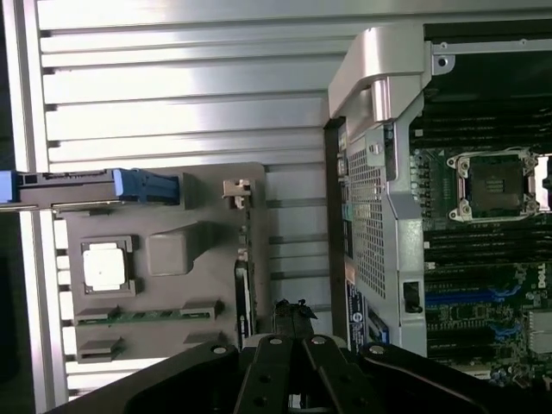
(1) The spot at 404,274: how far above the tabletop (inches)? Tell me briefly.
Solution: Its height is 6.2 in.
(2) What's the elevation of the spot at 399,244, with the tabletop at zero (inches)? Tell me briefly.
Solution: It's 6.2 in up.
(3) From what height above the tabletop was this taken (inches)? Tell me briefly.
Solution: The camera is at 14.5 in.
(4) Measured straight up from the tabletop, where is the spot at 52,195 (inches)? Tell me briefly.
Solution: It's 6.0 in up.
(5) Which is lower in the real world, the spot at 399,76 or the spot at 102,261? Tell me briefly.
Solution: The spot at 102,261 is lower.
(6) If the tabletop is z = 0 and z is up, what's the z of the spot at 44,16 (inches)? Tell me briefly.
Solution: Its height is 0.0 in.
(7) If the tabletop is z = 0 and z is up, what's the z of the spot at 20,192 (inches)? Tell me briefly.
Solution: Its height is 6.0 in.
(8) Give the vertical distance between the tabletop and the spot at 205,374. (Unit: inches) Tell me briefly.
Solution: Its height is 10.9 in.
